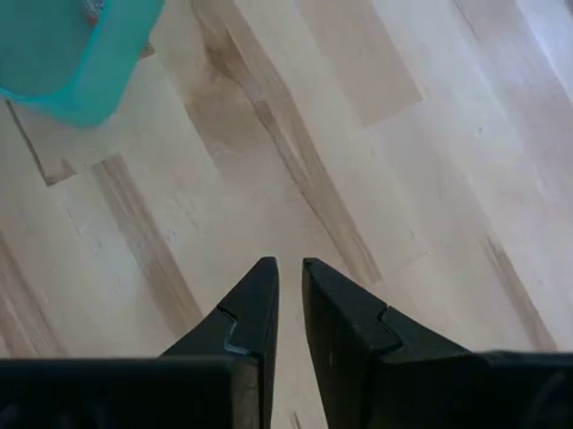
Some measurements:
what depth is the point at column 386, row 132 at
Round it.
24cm

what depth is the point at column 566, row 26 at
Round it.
26cm

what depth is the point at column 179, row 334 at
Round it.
21cm

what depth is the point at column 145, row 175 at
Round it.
21cm

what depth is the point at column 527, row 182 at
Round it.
25cm

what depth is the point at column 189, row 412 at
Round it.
4cm

